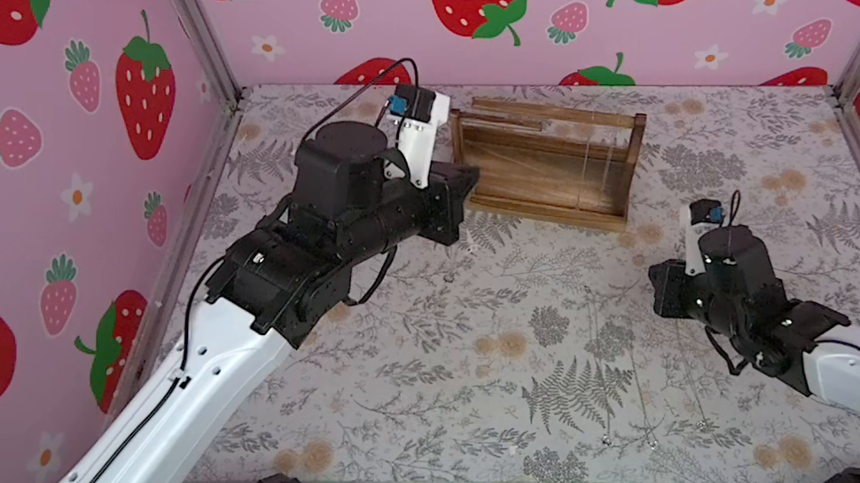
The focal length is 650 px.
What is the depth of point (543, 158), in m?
1.130
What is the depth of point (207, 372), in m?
0.439
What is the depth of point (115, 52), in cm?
92.6
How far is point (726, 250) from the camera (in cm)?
66.6
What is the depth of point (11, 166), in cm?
72.6
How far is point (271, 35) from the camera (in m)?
1.180
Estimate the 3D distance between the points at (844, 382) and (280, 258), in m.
0.489
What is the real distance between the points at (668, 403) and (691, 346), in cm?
9.0
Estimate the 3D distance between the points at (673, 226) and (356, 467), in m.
0.583
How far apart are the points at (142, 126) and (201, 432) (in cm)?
68.5
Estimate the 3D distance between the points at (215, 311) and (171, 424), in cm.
7.7
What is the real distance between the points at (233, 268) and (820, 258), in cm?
87.4
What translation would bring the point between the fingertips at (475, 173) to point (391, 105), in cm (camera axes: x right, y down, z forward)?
-7.0, -6.5, -11.9
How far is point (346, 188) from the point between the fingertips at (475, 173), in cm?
21.4
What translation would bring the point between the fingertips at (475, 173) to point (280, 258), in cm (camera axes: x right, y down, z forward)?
-13.7, 5.7, -21.2
